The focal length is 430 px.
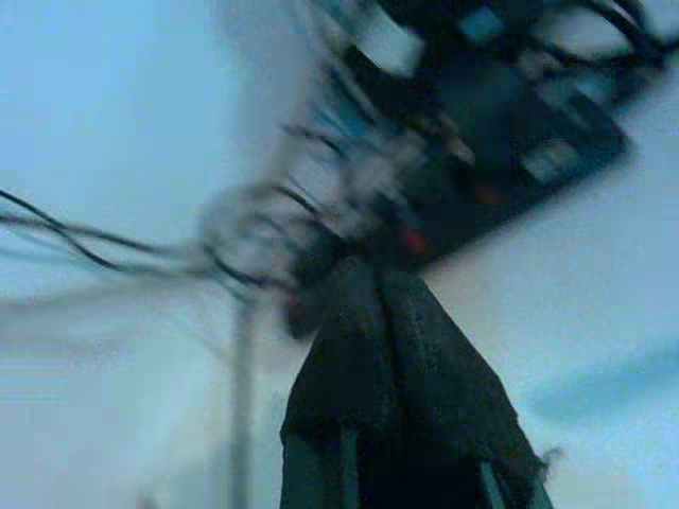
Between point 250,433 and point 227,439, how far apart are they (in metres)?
0.02

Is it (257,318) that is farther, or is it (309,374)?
(257,318)

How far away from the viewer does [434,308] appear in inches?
3.02

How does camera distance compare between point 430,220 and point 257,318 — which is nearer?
point 430,220

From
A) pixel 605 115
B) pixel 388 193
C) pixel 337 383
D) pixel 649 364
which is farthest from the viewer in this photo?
pixel 388 193

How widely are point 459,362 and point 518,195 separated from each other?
19.9 centimetres

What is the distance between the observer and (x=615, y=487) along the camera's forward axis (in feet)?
0.46

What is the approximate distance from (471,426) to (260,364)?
0.29 m

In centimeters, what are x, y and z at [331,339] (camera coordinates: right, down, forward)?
(-0.1, 1.4, 7.1)

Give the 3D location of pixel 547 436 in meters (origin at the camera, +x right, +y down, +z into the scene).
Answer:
(0.081, 0.070, 0.164)

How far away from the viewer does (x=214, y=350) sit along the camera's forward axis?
361 millimetres

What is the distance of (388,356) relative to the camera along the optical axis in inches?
2.68

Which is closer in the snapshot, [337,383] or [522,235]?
[337,383]

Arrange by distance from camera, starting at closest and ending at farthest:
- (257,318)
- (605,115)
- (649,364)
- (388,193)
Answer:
(649,364)
(605,115)
(388,193)
(257,318)

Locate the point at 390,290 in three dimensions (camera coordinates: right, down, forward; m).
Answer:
(0.010, 0.006, 0.081)

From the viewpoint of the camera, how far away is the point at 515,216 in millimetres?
246

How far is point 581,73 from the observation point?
0.28 m

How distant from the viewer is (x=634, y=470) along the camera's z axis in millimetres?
140

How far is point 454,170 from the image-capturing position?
0.25 m

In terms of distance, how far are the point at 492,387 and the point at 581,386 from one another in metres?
0.13

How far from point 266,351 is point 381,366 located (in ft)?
0.93

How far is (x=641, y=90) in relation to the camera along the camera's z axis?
0.799 ft

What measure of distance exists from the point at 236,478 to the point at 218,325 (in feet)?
0.45
